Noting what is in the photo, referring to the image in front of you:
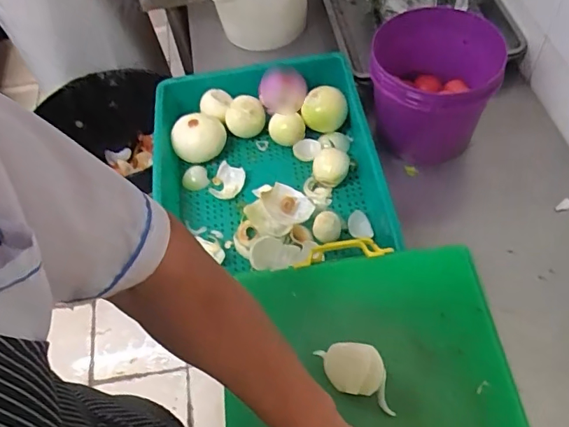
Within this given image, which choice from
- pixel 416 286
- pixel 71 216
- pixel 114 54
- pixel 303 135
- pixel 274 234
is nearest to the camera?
pixel 71 216

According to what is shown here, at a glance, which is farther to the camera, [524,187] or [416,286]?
[524,187]

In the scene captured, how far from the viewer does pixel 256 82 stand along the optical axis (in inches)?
36.70

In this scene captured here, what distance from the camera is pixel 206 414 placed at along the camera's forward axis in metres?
1.542

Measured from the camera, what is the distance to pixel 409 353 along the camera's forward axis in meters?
0.624

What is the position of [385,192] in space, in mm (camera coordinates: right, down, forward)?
(174, -36, 863)

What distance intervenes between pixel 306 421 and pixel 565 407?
0.434 metres

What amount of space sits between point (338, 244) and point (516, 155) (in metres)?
0.387

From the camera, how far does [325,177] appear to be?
35.12 inches

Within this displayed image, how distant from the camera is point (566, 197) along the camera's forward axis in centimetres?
84.6

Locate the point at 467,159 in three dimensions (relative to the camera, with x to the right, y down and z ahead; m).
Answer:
(0.332, -0.098, 0.902)

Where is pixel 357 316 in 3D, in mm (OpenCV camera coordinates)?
(97, 138, 661)

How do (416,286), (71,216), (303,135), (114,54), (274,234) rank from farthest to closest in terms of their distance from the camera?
(114,54), (303,135), (274,234), (416,286), (71,216)

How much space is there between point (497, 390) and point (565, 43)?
120.8 centimetres

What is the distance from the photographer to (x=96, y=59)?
1427 mm

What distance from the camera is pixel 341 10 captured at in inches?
43.65

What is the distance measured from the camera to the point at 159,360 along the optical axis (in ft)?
5.056

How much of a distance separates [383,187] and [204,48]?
0.625m

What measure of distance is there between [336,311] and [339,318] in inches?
0.46

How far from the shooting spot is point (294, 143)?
942mm

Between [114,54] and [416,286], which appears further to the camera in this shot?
[114,54]

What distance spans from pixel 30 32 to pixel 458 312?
1307 mm

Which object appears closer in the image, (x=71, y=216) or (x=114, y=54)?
(x=71, y=216)
